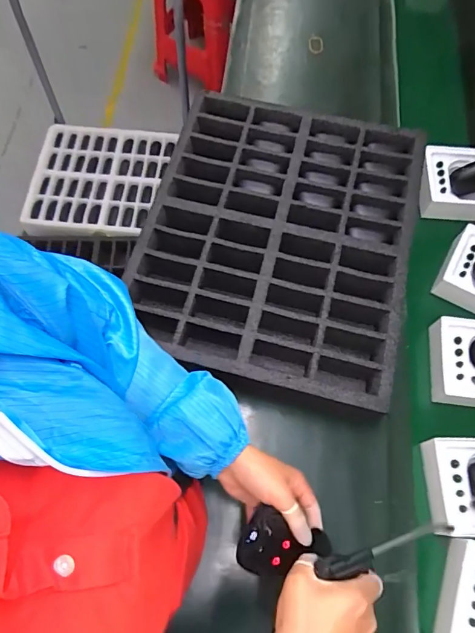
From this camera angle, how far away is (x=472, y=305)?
0.741 m

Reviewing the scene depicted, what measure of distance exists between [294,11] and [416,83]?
1.803 feet

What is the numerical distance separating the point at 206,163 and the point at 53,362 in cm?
61.2

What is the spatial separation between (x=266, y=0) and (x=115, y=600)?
1.353 metres

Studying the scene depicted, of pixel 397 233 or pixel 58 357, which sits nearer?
pixel 58 357

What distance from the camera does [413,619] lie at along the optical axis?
539 mm

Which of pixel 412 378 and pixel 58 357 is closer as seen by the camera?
pixel 58 357

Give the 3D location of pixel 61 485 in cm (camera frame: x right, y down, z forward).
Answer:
(-10.2, 9.8, 22.7)

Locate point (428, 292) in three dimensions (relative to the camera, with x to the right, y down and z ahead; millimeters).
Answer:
(347, -39, 783)

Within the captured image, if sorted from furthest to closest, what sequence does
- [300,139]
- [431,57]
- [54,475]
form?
[431,57]
[300,139]
[54,475]

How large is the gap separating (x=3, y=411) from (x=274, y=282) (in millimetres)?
534

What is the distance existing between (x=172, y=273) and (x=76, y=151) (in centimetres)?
117.4

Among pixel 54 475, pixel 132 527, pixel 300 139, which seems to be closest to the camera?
pixel 54 475

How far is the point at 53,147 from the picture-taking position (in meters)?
1.596

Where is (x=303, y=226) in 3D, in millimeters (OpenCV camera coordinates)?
(110, -148, 726)

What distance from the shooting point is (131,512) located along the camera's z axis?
25.5 cm

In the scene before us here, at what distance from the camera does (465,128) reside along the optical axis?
5.082 feet

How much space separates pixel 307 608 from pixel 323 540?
0.287 ft

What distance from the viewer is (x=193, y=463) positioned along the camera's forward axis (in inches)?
16.04

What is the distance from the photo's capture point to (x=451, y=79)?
1.441 meters

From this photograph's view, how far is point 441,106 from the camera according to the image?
1527 millimetres

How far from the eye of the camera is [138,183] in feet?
5.067

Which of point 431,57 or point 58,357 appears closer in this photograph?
point 58,357
